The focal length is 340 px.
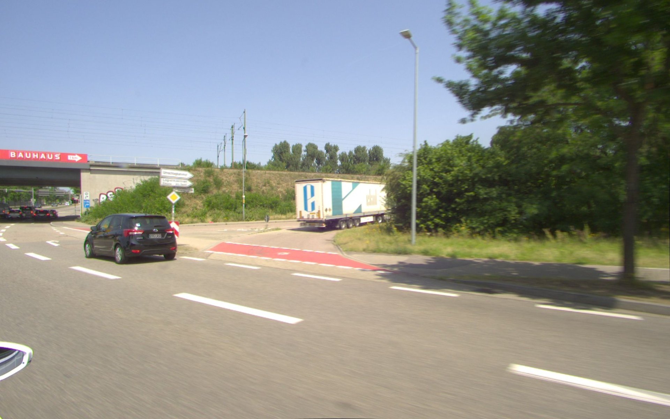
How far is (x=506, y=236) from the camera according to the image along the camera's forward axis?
1634 cm

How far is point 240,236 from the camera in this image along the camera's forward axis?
22334mm

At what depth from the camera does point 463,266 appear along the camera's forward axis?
10.7 metres

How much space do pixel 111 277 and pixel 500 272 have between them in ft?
33.7

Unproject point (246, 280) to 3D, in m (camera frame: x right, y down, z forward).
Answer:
(-2.16, 1.51, 8.34)

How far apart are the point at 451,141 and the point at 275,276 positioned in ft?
53.9

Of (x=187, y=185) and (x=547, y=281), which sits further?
(x=187, y=185)

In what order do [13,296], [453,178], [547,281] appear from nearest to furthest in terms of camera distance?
[13,296]
[547,281]
[453,178]

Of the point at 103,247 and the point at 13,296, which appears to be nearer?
the point at 13,296

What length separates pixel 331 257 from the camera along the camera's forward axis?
13.6 metres

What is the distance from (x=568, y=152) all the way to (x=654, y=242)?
4.48 metres

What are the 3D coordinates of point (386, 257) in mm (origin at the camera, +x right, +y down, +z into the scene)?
(1992, 1560, 13321)

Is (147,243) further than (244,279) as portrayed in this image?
Yes

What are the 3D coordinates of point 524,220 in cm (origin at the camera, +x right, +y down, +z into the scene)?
(887, 23, 1604)

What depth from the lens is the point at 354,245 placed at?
16923 millimetres

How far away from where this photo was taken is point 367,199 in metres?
32.2

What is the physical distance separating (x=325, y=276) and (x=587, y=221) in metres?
13.7

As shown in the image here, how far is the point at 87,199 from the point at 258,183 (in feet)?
65.6

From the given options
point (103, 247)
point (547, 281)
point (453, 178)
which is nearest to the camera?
point (547, 281)

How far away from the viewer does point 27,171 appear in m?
40.3

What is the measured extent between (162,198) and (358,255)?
31.3 meters

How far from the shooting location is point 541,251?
11587 millimetres

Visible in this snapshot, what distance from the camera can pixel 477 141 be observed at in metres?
20.2
